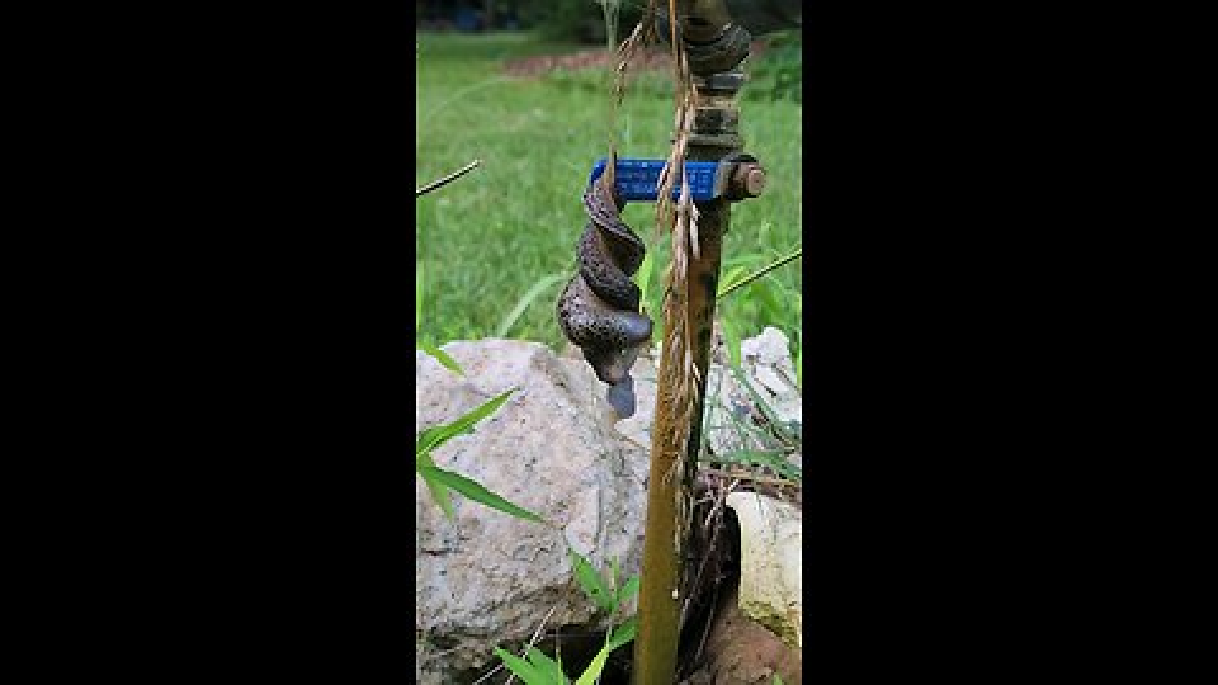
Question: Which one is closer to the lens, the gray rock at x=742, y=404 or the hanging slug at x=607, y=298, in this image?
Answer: the hanging slug

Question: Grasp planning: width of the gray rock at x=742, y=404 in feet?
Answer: roughly 0.4 feet

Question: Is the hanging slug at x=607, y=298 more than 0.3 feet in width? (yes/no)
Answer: no

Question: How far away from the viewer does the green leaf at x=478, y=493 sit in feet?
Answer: roughly 4.7 feet

